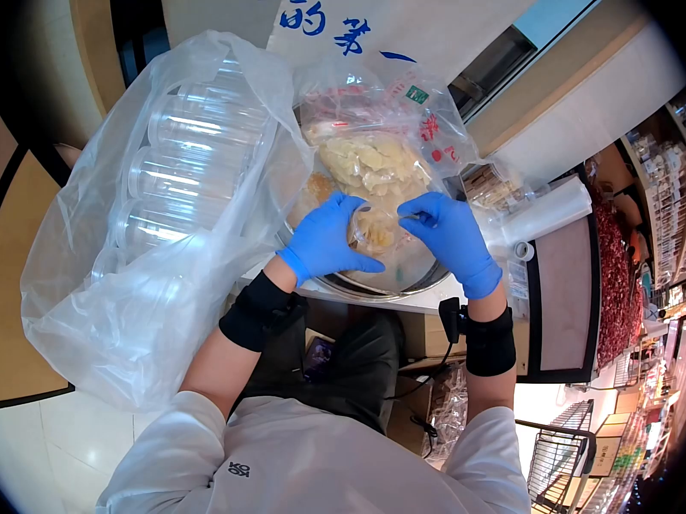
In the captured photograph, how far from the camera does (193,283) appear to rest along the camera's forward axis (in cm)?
23.5

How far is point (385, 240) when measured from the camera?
381 mm

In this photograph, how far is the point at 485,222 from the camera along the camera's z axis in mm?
692

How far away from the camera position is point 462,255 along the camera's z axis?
0.286 meters

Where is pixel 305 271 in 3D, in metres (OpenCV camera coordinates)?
(-0.045, 0.017, 0.320)

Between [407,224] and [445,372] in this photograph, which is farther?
[445,372]

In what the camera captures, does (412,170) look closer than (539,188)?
Yes

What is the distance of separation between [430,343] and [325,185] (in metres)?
0.447

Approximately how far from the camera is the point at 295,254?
32.5cm

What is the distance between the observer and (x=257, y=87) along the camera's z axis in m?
0.241

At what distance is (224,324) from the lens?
0.308 metres

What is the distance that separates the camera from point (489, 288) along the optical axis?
0.278 m

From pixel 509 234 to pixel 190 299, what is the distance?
832 mm

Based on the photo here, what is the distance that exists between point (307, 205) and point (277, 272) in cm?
21.1

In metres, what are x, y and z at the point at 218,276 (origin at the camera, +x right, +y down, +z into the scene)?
(-0.136, 0.022, 0.266)

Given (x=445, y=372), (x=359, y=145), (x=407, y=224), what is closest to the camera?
(x=407, y=224)

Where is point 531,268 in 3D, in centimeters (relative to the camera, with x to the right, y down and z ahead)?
(60.4, 3.7, 68.5)

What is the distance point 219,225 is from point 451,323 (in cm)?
33.6

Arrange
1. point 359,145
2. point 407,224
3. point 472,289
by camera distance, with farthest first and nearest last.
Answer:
point 359,145, point 407,224, point 472,289

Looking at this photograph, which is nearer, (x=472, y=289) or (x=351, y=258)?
(x=472, y=289)

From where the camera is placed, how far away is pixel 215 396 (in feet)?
0.951

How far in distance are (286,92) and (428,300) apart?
1.526 ft

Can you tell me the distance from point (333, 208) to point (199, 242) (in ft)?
0.585
